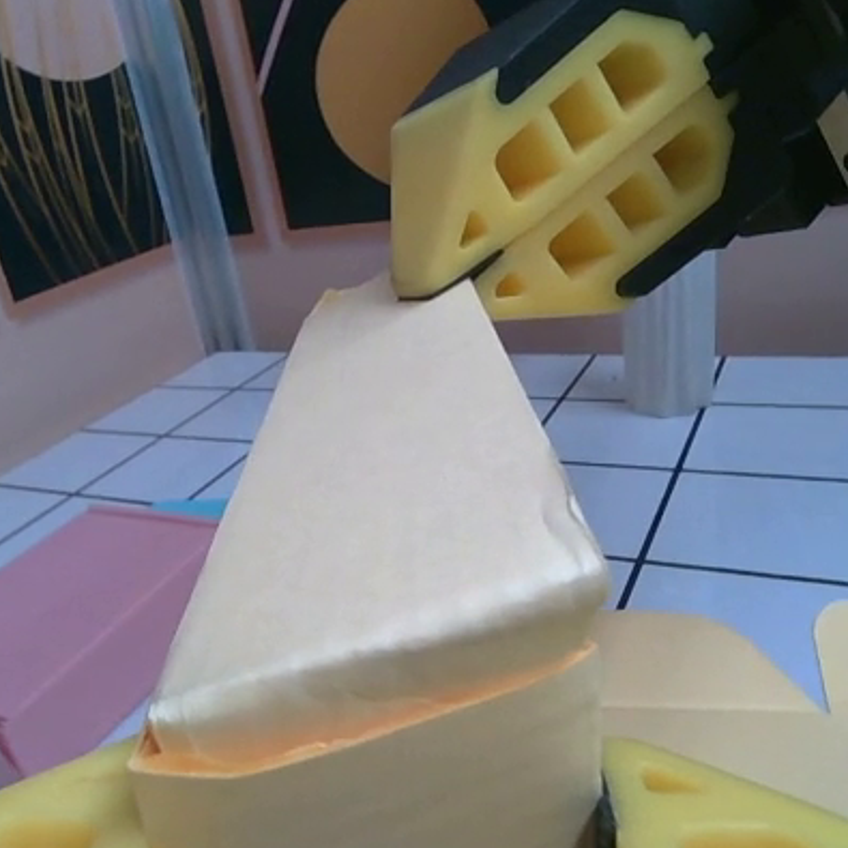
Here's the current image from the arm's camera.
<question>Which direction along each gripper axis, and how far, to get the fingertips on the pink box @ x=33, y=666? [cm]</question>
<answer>15.0 cm left, then 15.8 cm down, then 20.8 cm forward</answer>
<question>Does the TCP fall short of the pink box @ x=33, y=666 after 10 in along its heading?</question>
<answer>No</answer>
